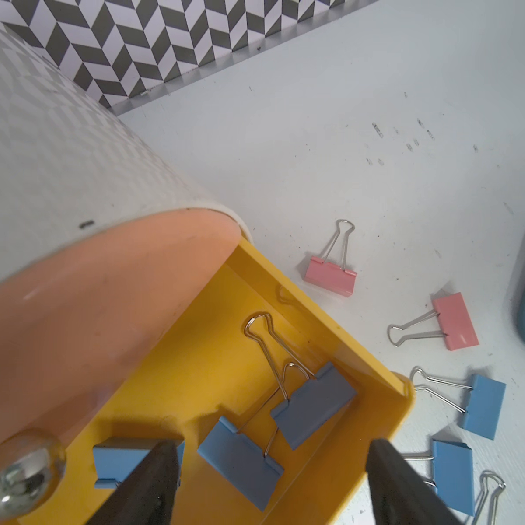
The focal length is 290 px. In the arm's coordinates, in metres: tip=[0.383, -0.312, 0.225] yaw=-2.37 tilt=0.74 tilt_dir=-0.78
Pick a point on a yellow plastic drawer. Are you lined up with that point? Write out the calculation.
Yellow plastic drawer: at (202, 378)
Spot straight below the gripper: (261, 406)
Gap right in the image ≈ -0.040 m
Gap up in the image ≈ 0.016 m
Image right, in the arm's axes = (cos(yaw), sin(yaw)) = (cos(-2.37), sin(-2.37)) = (-0.717, -0.697)
Image up, in the arm's axes = (-sin(yaw), cos(yaw)) = (0.697, -0.717)
Move = gap right × image right + gap up × image up = -0.040 × (-0.717, -0.697) + 0.016 × (0.697, -0.717) = (0.040, 0.016) m
Goal = tip + move = (0.383, -0.312) + (0.040, 0.016) = (0.423, -0.296) m
Distance to move = √(0.040² + 0.016²) = 0.043 m
Lined up (within 0.02 m)? 0.043 ≥ 0.02, so no
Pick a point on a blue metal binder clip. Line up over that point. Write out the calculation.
Blue metal binder clip: at (316, 401)
Spot straight below the gripper: (261, 406)
Gap right in the image ≈ 0.035 m
Gap up in the image ≈ 0.004 m
Image right, in the arm's axes = (cos(yaw), sin(yaw)) = (cos(-2.37), sin(-2.37)) = (-0.717, -0.697)
Image up, in the arm's axes = (-sin(yaw), cos(yaw)) = (0.697, -0.717)
Move = gap right × image right + gap up × image up = 0.035 × (-0.717, -0.697) + 0.004 × (0.697, -0.717) = (-0.022, -0.027) m
Goal = tip + move = (0.383, -0.312) + (-0.022, -0.027) = (0.361, -0.339) m
Distance to move = √((-0.022)² + (-0.027)²) = 0.035 m
Lined up before moving (within 0.02 m)? 0.035 ≥ 0.02, so no
